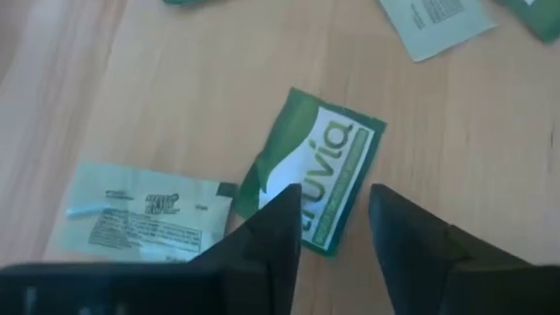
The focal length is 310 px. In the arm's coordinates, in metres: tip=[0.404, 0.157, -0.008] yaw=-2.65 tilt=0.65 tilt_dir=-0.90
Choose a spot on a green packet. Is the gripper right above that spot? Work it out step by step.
Green packet: pixel (309, 171)
Spot straight below the gripper: (341, 204)
Offset right in the picture ≈ -0.011 m
Offset up in the picture ≈ 0.013 m
Picture right, in the arm's axes = (cos(yaw), sin(yaw)) = (cos(-2.65), sin(-2.65)) = (-0.882, -0.472)
Picture up, in the arm's axes = (-sin(yaw), cos(yaw)) = (0.472, -0.882)
Move = offset right * picture right + offset up * picture up = -0.011 * (-0.882, -0.472) + 0.013 * (0.472, -0.882) = (0.016, -0.006) m
Target = tip + move = (0.404, 0.157) + (0.016, -0.006) = (0.420, 0.151) m
Length of the move = sqrt(0.016^2 + (-0.006)^2) = 0.017 m
Lined up (within 0.02 m)? 0.017 < 0.02, so yes
